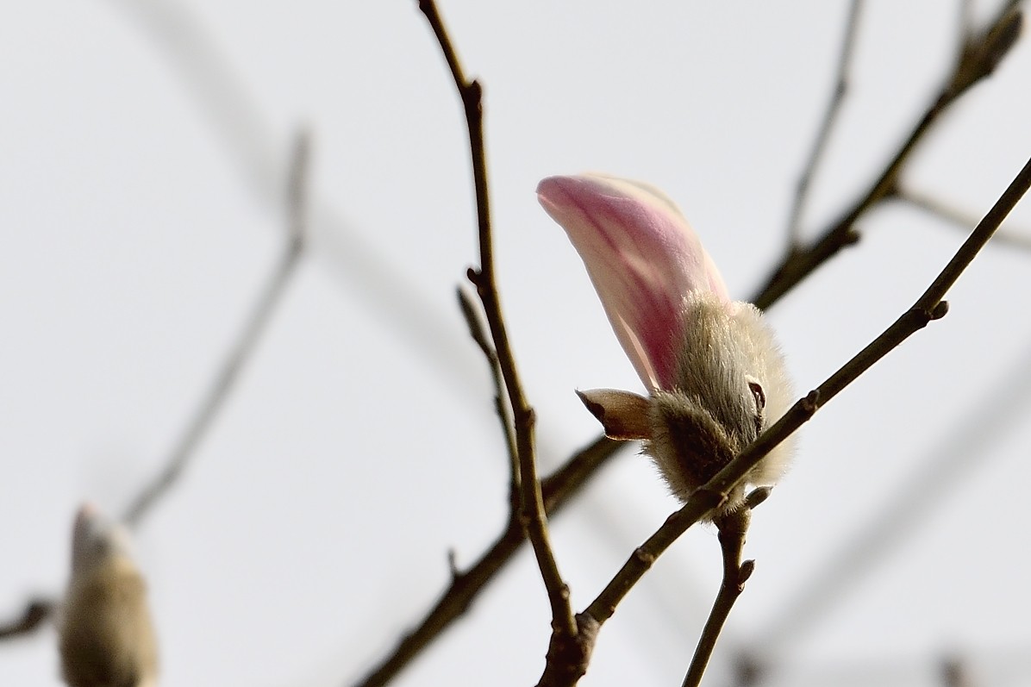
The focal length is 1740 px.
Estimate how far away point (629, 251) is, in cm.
28.3
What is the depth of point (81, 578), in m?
0.307
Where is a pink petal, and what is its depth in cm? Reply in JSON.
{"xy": [634, 263], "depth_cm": 28.3}
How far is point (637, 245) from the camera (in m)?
0.283
